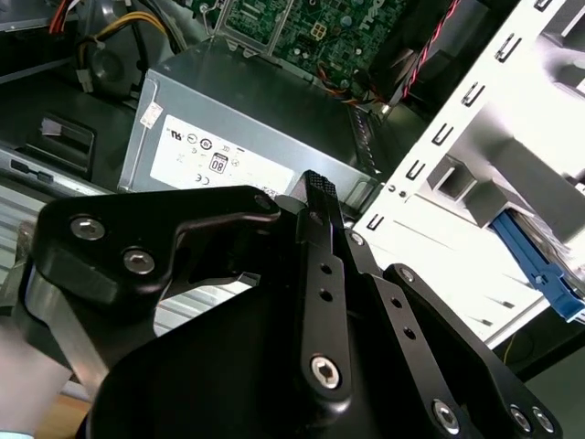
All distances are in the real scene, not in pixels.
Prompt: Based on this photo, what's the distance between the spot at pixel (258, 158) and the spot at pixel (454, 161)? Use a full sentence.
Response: distance from the spot at pixel (258, 158) to the spot at pixel (454, 161) is roughly 9.1 in

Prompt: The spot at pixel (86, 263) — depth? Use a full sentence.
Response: From the viewpoint of this photo, the spot at pixel (86, 263) is 2.6 in away.

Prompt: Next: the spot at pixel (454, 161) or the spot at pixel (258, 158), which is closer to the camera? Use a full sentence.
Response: The nearer to the camera, of the spot at pixel (454, 161) and the spot at pixel (258, 158), is the spot at pixel (258, 158).

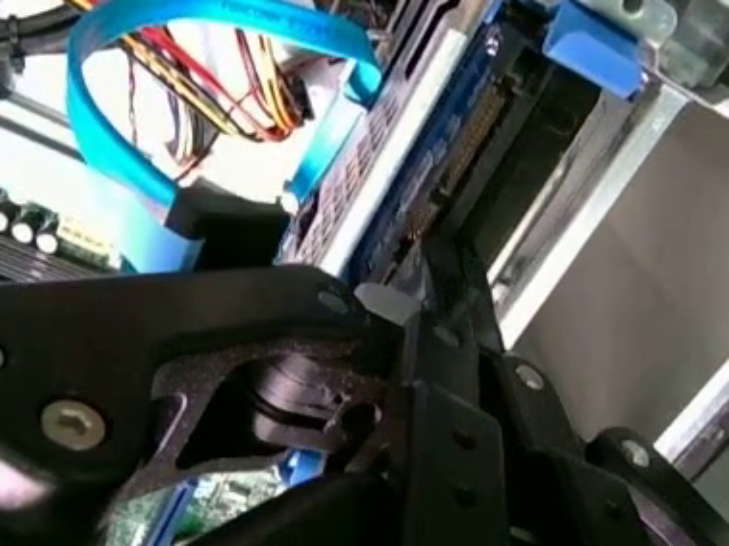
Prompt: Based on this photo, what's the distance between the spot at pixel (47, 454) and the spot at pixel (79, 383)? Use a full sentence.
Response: distance from the spot at pixel (47, 454) to the spot at pixel (79, 383) is roughly 0.4 in

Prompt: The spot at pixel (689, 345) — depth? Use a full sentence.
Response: From the viewpoint of this photo, the spot at pixel (689, 345) is 7.5 in away.

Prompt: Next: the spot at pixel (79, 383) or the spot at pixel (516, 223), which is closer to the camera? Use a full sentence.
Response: The nearer to the camera, of the spot at pixel (79, 383) and the spot at pixel (516, 223), is the spot at pixel (79, 383).

